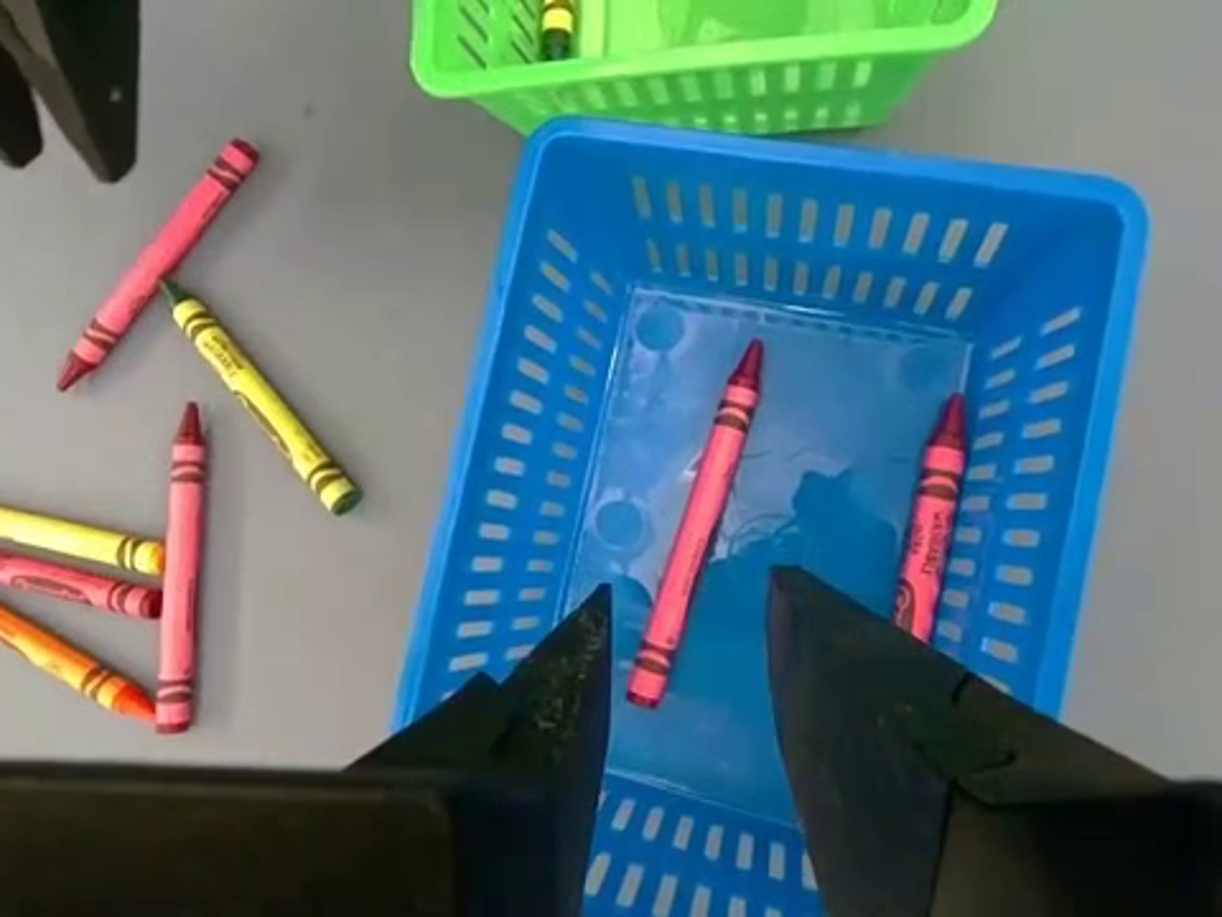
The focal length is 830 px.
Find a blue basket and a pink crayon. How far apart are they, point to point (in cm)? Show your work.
Blue basket: at (927, 278), depth ≈ 17.6 cm
Pink crayon: at (729, 431), depth ≈ 19.5 cm
Difference across the image ≈ 5.1 cm
Depth difference = 19.5 − 17.6 = 1.9 cm
Straight-line distance = √(difference across the image² + depth difference²) = √(5.1² + 1.9²) = 5.4 cm
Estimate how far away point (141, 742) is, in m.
0.231
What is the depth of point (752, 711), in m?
0.195
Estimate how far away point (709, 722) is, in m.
0.197
